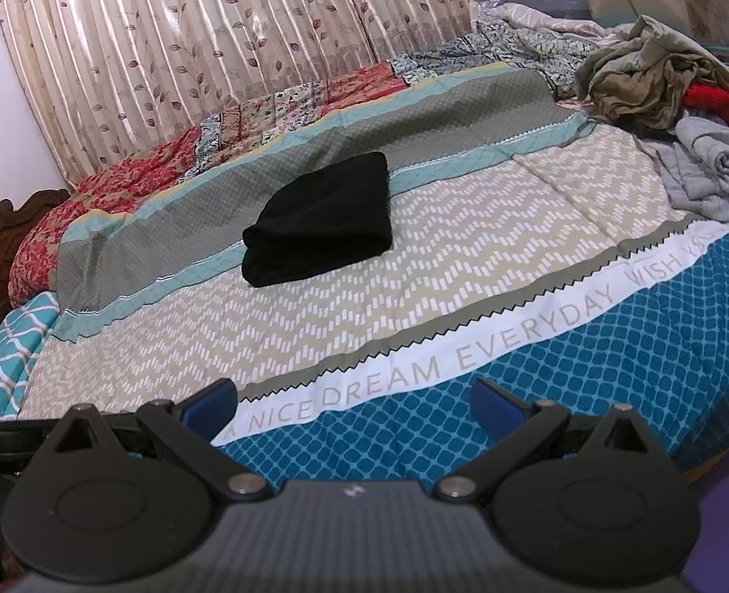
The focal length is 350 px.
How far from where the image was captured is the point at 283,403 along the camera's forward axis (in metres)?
0.302

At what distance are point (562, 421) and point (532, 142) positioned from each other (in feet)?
1.894

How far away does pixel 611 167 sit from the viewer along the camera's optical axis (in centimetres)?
37.2

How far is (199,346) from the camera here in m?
0.429

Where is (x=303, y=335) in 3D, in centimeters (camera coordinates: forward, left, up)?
(37.0, 6.4, -4.0)

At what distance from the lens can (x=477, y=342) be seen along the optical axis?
269 mm

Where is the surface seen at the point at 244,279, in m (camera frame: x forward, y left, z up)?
(0.533, 0.186, 0.026)

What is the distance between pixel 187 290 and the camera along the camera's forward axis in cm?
58.1

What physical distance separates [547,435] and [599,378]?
172mm

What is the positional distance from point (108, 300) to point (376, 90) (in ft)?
2.838

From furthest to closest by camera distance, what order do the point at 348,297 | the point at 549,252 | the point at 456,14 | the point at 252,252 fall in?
the point at 456,14
the point at 252,252
the point at 348,297
the point at 549,252

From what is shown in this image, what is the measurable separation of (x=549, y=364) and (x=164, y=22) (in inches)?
64.13

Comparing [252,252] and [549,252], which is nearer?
[549,252]

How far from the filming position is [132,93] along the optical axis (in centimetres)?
108.9

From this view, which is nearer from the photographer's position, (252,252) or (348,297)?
(348,297)

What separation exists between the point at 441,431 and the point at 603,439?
0.593 feet

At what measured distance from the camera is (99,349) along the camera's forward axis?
1.803 feet

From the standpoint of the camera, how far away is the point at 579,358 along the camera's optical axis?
21.8 centimetres

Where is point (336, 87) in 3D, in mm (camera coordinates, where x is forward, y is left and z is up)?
(1021, 86, 675)

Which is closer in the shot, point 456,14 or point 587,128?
point 587,128

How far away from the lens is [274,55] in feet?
3.760

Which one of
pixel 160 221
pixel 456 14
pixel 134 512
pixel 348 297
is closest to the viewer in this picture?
pixel 134 512

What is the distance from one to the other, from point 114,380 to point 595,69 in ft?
3.109
